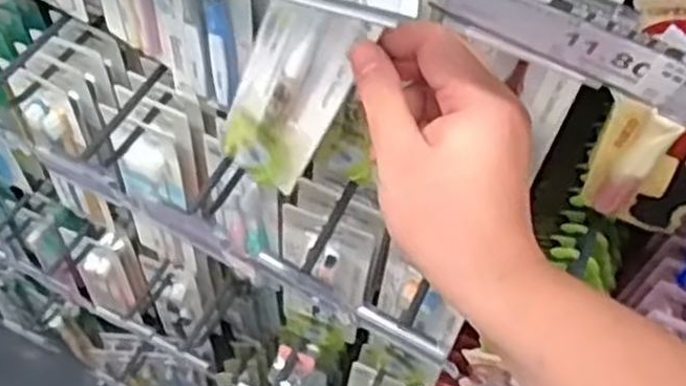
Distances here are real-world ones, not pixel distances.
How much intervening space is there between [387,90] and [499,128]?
0.185ft

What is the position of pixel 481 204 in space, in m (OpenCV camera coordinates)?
(0.062, 0.005, 0.370)

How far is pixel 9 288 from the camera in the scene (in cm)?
113.2

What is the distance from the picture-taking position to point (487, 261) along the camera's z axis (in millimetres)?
370

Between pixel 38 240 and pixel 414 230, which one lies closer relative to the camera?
pixel 414 230

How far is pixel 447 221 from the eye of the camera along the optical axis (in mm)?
377

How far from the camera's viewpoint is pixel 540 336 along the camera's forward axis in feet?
1.200

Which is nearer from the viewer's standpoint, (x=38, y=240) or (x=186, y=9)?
(x=186, y=9)

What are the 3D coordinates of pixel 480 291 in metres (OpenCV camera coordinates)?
(0.061, 0.043, 0.374)

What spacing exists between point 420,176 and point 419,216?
0.060 ft

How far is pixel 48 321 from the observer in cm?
113.2

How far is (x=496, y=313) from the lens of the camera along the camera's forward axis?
1.223ft

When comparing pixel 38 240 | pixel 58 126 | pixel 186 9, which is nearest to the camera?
pixel 186 9

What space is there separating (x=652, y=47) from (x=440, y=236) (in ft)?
0.465

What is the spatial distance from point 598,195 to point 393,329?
153 millimetres

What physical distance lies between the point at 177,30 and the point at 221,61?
0.036 m

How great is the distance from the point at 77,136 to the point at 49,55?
7.3 centimetres

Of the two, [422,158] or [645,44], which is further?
[422,158]

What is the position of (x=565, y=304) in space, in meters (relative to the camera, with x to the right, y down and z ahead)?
(0.096, 0.048, 0.365)

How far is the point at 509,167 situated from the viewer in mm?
373

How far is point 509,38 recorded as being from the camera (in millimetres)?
301

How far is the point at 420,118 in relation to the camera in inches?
16.38

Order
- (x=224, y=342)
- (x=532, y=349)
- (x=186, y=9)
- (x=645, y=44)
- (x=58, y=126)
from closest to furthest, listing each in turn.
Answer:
(x=645, y=44)
(x=532, y=349)
(x=186, y=9)
(x=58, y=126)
(x=224, y=342)
